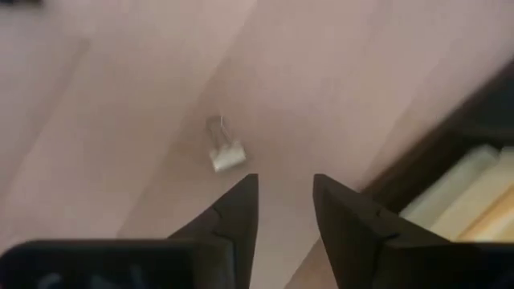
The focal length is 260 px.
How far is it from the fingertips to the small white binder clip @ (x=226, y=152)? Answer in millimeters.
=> 33mm
